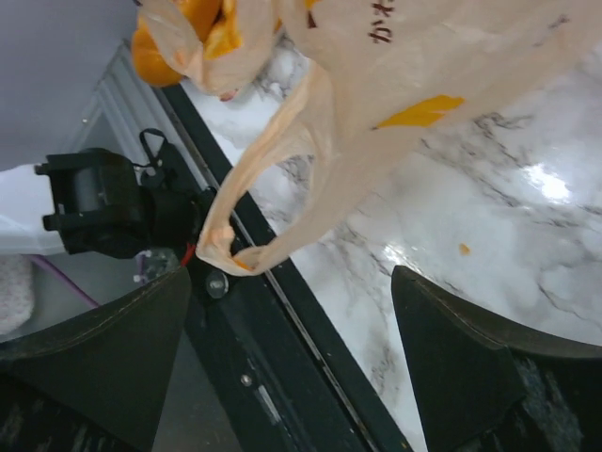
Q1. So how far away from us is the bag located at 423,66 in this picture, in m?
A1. 0.156m.

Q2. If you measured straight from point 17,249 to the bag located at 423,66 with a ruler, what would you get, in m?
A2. 0.316m.

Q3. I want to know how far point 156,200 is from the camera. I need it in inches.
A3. 14.2in.

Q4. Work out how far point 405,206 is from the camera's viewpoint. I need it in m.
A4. 0.292m.

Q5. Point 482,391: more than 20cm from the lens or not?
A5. No.

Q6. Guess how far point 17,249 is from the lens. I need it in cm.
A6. 28.6cm.

